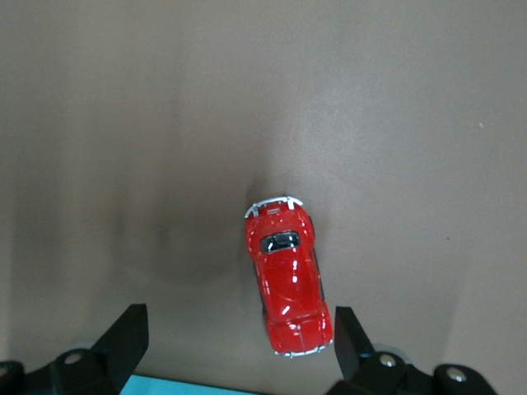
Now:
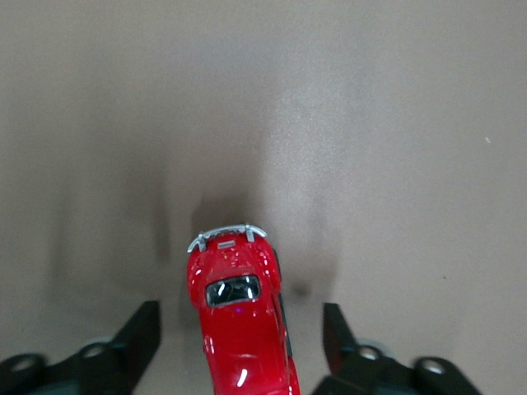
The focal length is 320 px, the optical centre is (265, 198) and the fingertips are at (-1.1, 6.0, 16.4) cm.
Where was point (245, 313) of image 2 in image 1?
[288, 259]
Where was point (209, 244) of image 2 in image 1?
[261, 211]
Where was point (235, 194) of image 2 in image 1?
[278, 175]
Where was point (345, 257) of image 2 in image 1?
[364, 222]
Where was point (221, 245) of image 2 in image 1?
[270, 211]
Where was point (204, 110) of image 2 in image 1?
[253, 113]
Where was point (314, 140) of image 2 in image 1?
[337, 131]
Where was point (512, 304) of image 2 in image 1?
[508, 260]
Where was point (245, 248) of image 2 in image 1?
[288, 213]
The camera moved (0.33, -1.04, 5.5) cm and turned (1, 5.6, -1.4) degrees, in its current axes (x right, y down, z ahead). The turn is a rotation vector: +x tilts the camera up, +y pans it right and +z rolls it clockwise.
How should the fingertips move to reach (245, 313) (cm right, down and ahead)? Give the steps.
Same point in image 1: (288, 259)
Lens distortion: small
Corrected for the turn = (288, 259) rotated by (-1, -5.6, 1.4) degrees = (255, 265)
Parallax in y = 265 - 313 = -48 px
Pixels from centre = 265 - 198 = 67 px
Depth = (focal length × move down - pixels from centre × move ahead) / parallax = (320 × (-1.04) - 67 × 5.5) / (-48) = (-332.8 - 368.5) / (-48) = -701.3 / (-48) = 14.6 cm
Right of the camera = (x - centre x) × depth / focal length = (245 - 265) × 14.6 / 320 = -0.9 cm
Down from the camera = (y - centre y) × depth / focal length = (313 - 198) × 14.6 / 320 = 5.2 cm
Offset = (right, down, depth) - fingertips = (-0.9, 5.2, 14.6) - (-1.1, 6.0, 16.4) = (0.2, -0.8, -1.8) cm
If I closed now, would that point be between the fingertips? yes
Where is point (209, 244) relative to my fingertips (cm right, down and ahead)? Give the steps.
Same point in image 1: (261, 211)
Lens distortion: small
Corrected for the turn = (261, 211) rotated by (-1, -5.6, 1.4) degrees = (229, 216)
Parallax in y = 216 - 244 = -28 px
Pixels from centre = 216 - 198 = 18 px
Depth = (focal length × move down - pixels from centre × move ahead) / parallax = (320 × (-1.04) - 18 × 5.5) / (-28) = (-332.8 - 99) / (-28) = -431.8 / (-28) = 15.4 cm
Right of the camera = (x - centre x) × depth / focal length = (209 - 265) × 15.4 / 320 = -2.7 cm
Down from the camera = (y - centre y) × depth / focal length = (244 - 198) × 15.4 / 320 = 2.2 cm
Offset = (right, down, depth) - fingertips = (-2.7, 2.2, 15.4) - (-1.1, 6.0, 16.4) = (-1.6, -3.8, -1.0) cm
If I closed now, would that point be between the fingertips? no
